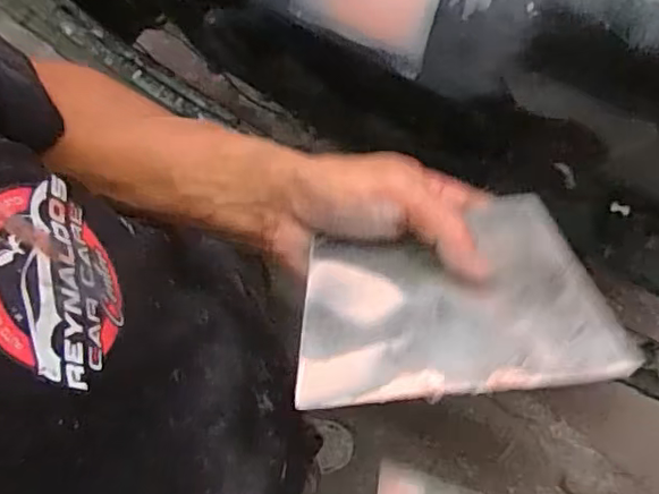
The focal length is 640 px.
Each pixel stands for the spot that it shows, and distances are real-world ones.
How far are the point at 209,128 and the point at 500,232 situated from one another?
0.17 meters

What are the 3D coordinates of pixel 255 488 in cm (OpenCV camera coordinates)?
(-4.2, 13.8, 36.6)

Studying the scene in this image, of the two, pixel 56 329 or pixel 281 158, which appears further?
pixel 281 158

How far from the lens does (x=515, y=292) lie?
293 millimetres

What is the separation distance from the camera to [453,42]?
448mm

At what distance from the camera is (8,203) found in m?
0.25

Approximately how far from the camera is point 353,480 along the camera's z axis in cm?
133.8

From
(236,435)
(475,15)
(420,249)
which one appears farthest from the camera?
(475,15)

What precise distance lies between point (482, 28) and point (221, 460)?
1.070 feet

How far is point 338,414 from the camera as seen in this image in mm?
1338

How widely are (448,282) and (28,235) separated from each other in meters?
0.18

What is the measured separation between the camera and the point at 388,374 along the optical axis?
26.8cm

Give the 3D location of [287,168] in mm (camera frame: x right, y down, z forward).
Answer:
(-21, -39, 320)

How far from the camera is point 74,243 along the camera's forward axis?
0.28 m

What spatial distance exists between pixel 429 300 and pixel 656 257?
1.961 feet

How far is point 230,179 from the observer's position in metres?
0.34

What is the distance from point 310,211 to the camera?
31.1 cm

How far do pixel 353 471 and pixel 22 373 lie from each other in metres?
1.21

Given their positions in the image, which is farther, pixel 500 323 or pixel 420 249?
pixel 420 249

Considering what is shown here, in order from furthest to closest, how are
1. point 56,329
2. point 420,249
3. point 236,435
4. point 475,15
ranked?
point 475,15
point 236,435
point 420,249
point 56,329

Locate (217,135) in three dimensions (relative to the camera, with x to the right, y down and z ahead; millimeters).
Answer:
(-62, -62, 354)

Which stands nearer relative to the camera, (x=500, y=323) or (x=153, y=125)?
(x=500, y=323)

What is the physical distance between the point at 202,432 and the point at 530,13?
336 millimetres
